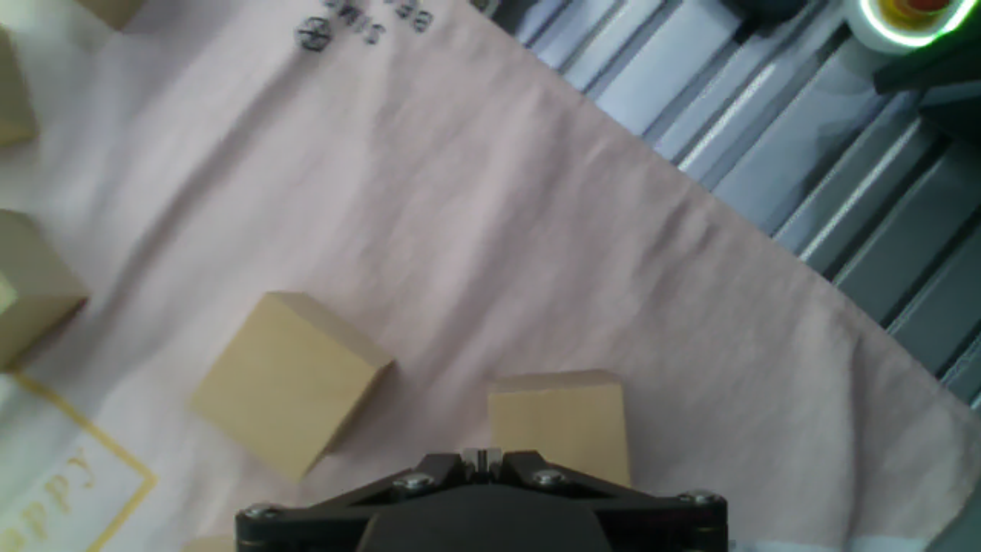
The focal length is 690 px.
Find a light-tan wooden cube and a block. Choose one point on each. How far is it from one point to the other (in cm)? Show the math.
Light-tan wooden cube: pixel (42, 292), depth ≈ 32.0 cm
Block: pixel (295, 374), depth ≈ 30.0 cm
Gap in the image plane ≈ 12.7 cm
Depth gap = 32.0 - 30.0 = 2.0 cm
Total distance = √(gap in the image plane² + depth gap²) = √(12.7² + 2.0²) = 12.9 cm
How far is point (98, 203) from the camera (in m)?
0.360
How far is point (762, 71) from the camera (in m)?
0.373
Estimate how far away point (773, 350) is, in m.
0.362
